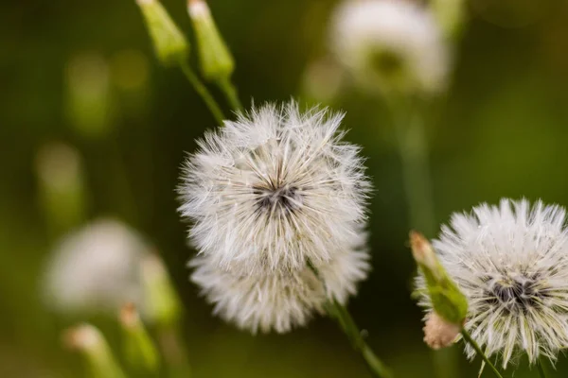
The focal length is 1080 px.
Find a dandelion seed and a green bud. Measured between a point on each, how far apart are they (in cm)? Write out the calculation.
Dandelion seed: pixel (274, 191), depth: about 13.8 cm
Green bud: pixel (438, 282), depth: about 12.2 cm
Gap across the image: about 2.1 cm
Depth gap = 13.8 - 12.2 = 1.6 cm
Total distance = sqrt(gap across the image^2 + depth gap^2) = sqrt(2.1^2 + 1.6^2) = 2.6 cm
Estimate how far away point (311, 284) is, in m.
0.140
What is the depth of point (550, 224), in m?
0.134
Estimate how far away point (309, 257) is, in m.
0.131
